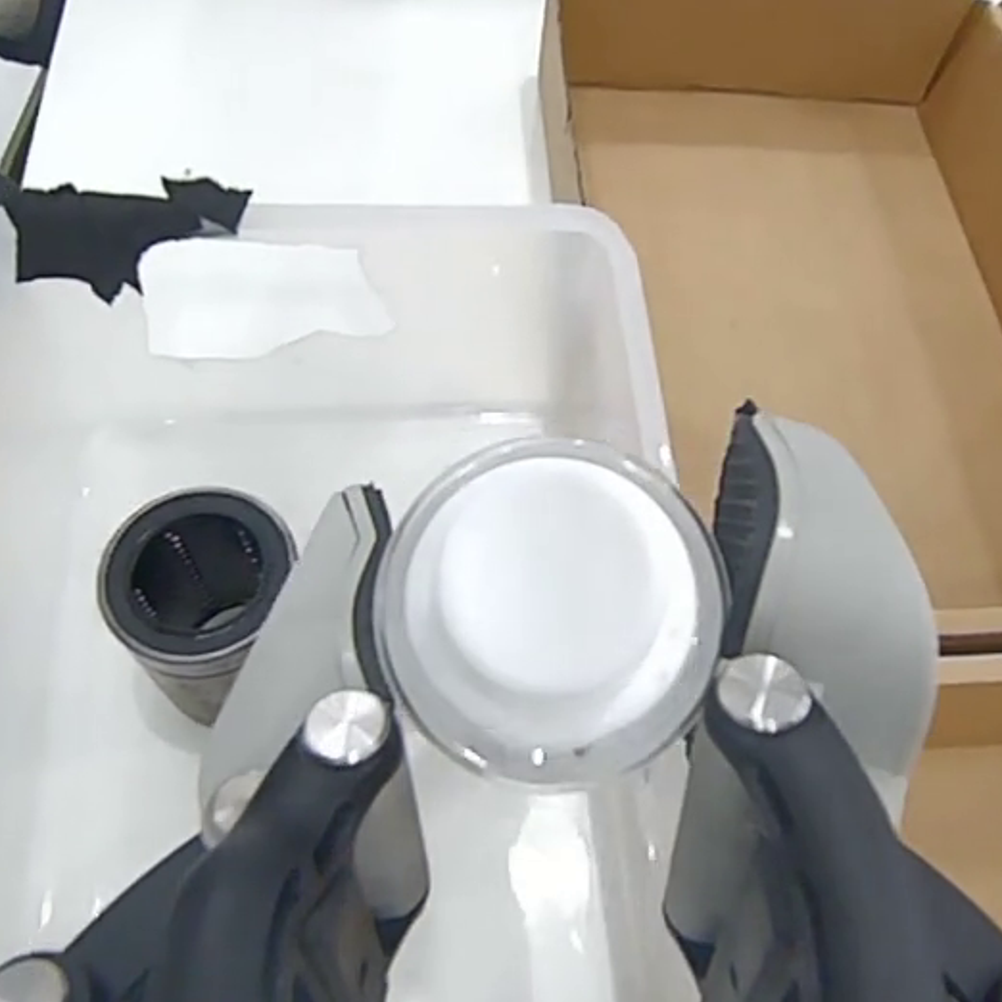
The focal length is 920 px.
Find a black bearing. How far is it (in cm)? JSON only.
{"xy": [200, 596], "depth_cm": 29.0}
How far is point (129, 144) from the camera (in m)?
0.40
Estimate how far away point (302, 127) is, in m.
0.42
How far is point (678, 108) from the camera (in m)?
0.46
